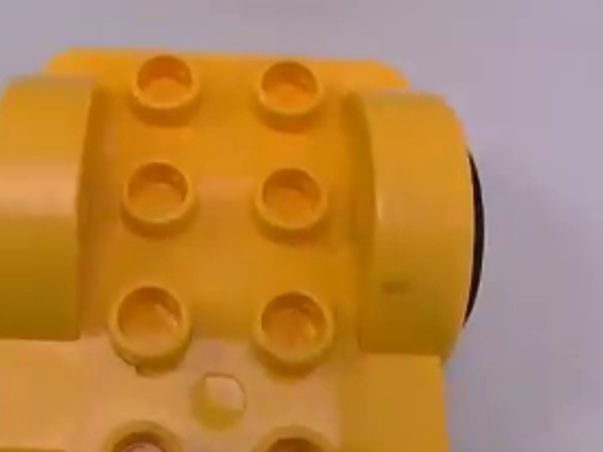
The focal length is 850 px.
What is the depth value of the point at column 145, row 197?
4.0 inches
From the camera's point of view, how much farther is the point at column 98, row 31 than the point at column 225, row 360?
1.6 inches
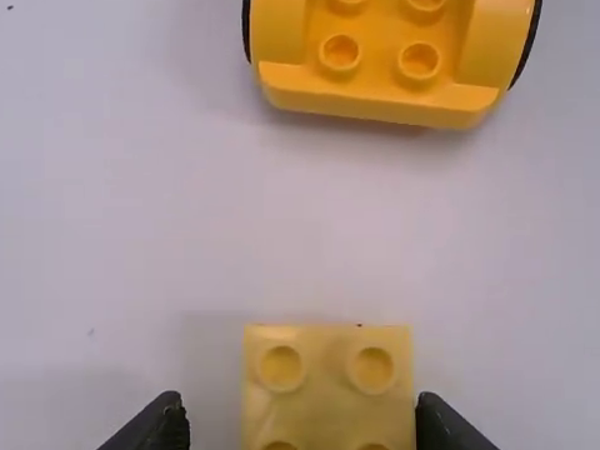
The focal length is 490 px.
What is the depth value of the point at column 540, row 428?
4.1 inches
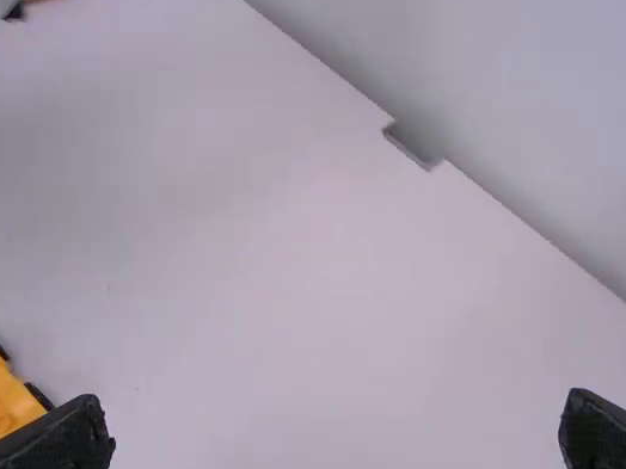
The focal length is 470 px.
What is the depth value of the point at column 164, row 210?
14.7 inches
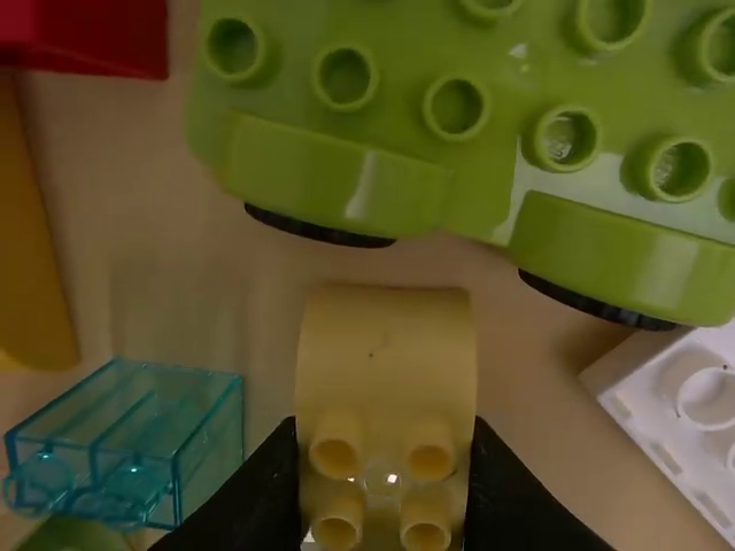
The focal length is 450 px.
What is the depth value of the point at column 263, row 261?
3.8 inches
